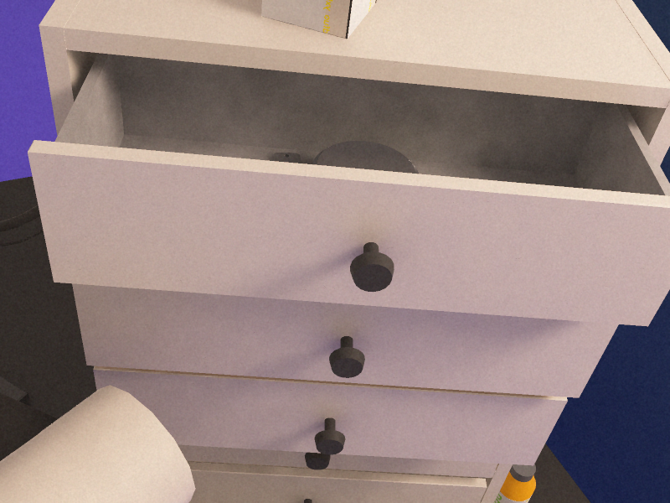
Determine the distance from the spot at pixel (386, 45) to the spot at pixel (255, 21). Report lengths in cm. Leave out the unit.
9.7

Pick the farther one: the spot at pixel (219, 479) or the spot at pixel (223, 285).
spot at pixel (219, 479)

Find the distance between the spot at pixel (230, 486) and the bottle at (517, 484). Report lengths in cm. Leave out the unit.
35.5

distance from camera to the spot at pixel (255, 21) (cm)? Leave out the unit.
54.0

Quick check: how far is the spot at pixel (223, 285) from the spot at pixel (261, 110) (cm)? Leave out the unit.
18.1

